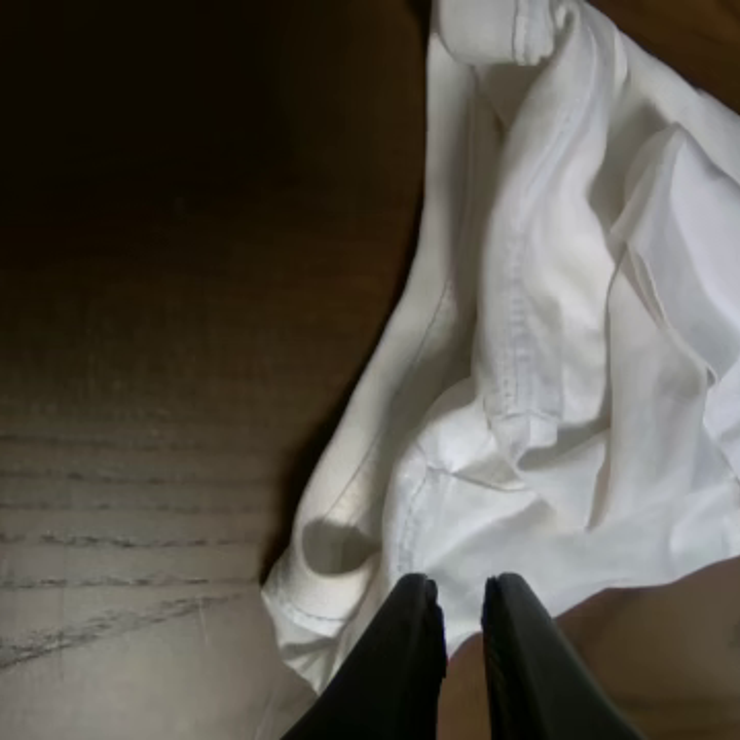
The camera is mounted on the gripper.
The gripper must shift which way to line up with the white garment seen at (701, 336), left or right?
Right.
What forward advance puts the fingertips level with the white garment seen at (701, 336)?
11.2 centimetres.
